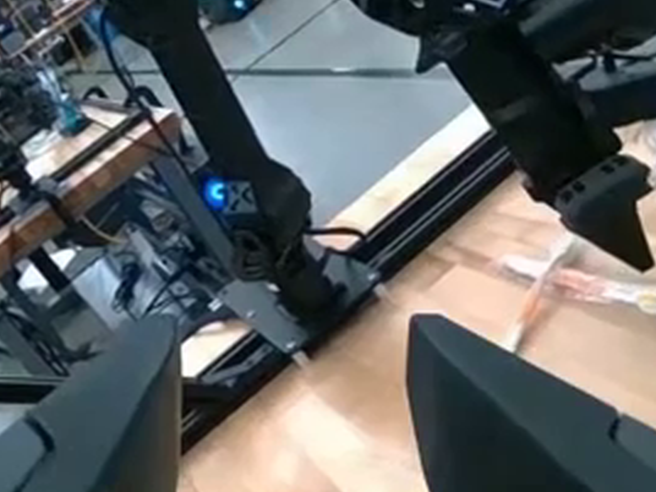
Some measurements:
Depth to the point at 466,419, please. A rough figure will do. Roughly 90 mm.
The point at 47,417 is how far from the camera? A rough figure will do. Roughly 72 mm.
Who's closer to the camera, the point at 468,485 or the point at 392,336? The point at 468,485.
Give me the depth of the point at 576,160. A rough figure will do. Roughly 557 mm.
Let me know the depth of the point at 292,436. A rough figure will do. Roughly 715 mm.
